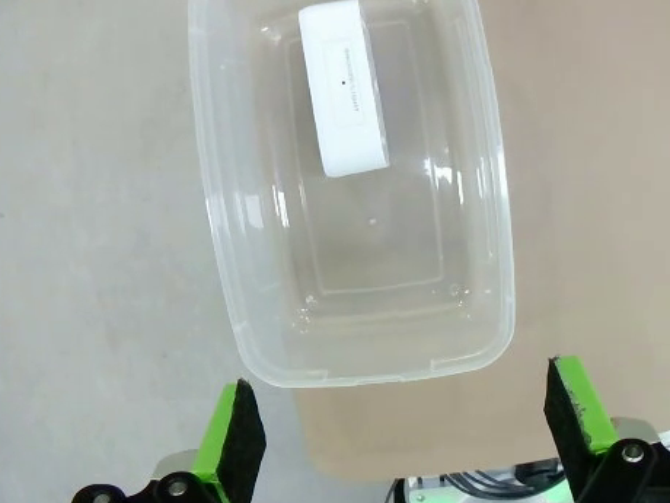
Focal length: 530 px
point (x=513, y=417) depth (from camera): 47.7 centimeters.
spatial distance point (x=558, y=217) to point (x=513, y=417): 19.8 centimeters.
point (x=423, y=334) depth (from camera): 47.6 centimeters.
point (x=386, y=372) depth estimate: 38.1 centimeters.
